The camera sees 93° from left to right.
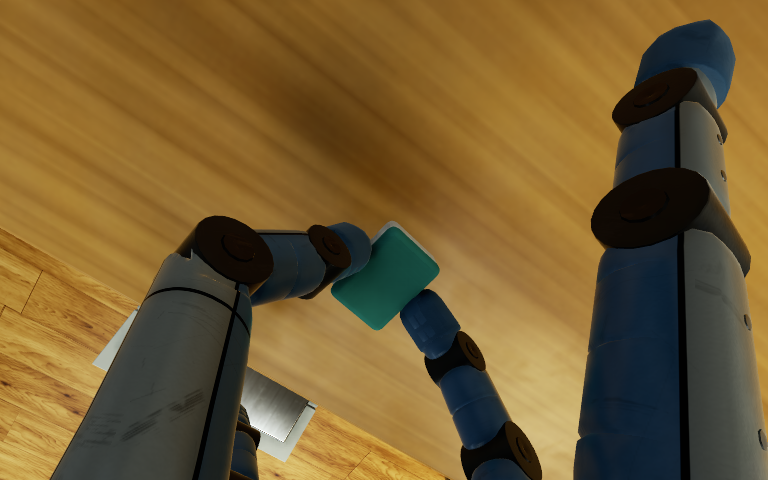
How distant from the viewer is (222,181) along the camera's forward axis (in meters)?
0.183

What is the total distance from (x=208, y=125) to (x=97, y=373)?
1.537 meters

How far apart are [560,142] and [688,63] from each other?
0.105 metres

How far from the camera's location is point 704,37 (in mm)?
80

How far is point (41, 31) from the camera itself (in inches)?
6.33

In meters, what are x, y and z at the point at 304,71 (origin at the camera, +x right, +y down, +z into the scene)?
(-0.037, -0.078, 0.168)

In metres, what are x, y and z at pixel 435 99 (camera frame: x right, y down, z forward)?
(0.024, -0.067, 0.173)

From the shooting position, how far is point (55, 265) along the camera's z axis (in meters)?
1.156

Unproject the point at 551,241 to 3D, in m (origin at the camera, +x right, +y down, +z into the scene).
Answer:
(0.090, 0.001, 0.197)

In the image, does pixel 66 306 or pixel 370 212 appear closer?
pixel 370 212

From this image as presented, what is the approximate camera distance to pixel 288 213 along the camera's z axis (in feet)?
0.619

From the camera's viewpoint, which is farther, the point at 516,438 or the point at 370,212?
the point at 370,212

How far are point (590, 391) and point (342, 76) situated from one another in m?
0.161

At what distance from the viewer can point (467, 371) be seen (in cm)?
12.4

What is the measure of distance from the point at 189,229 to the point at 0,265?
1471 millimetres

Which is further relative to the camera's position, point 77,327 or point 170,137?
point 77,327

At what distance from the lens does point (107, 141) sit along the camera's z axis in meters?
0.176

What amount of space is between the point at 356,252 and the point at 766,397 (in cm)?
29.5

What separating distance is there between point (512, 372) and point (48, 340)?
160.8 centimetres

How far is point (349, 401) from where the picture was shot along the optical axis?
0.744 feet

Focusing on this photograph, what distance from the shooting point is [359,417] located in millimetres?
231

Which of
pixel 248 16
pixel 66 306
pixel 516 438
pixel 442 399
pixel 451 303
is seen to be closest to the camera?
pixel 516 438

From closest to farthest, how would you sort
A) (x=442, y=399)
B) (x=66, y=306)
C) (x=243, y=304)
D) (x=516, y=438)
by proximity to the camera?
(x=243, y=304) → (x=516, y=438) → (x=442, y=399) → (x=66, y=306)
